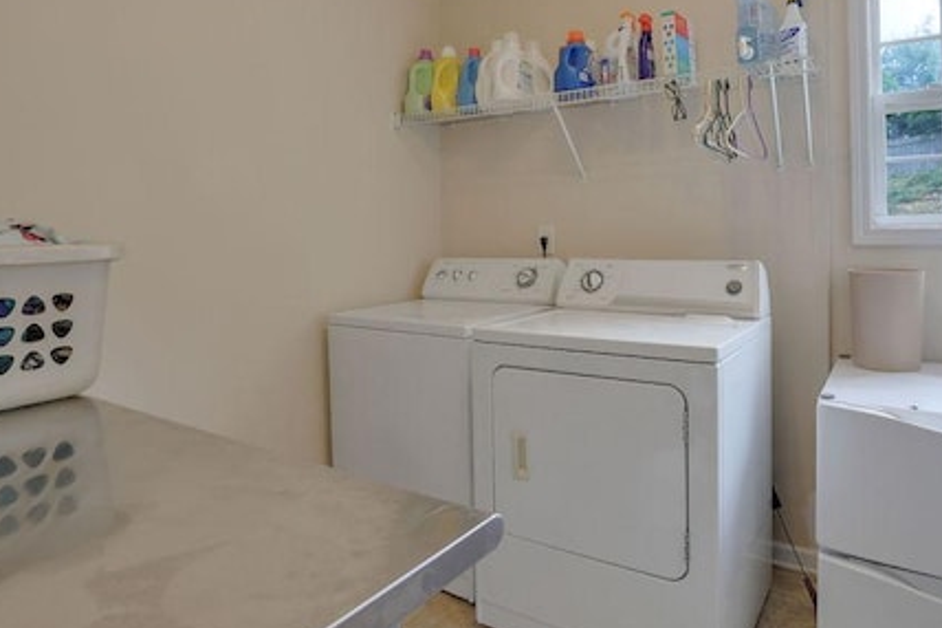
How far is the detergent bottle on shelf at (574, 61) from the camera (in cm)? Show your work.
Edge pixels: (573, 30), (573, 92)
True size: about 23.8 cm
Apparent size = 92 - 30 = 62 px
Focal length: about 600 px
Depth = focal length * true size / apparent size = 600 * 23.8 / 62 = 230.3 cm
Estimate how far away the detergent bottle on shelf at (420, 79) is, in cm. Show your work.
Edge pixels: (422, 48), (414, 117)
True size: about 29.5 cm
Apparent size = sqrt((422 - 414)^2 + (117 - 48)^2) = 69 px
Depth = focal length * true size / apparent size = 600 * 29.5 / 69 = 256.5 cm
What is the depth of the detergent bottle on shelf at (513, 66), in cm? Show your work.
Edge pixels: (511, 31), (511, 102)
True size: about 27.9 cm
Apparent size = 102 - 31 = 71 px
Depth = focal length * true size / apparent size = 600 * 27.9 / 71 = 235.8 cm
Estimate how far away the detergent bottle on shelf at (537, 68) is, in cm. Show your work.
Edge pixels: (534, 40), (538, 97)
True size: about 23.3 cm
Apparent size = sqrt((538 - 534)^2 + (97 - 40)^2) = 57 px
Depth = focal length * true size / apparent size = 600 * 23.3 / 57 = 245.3 cm
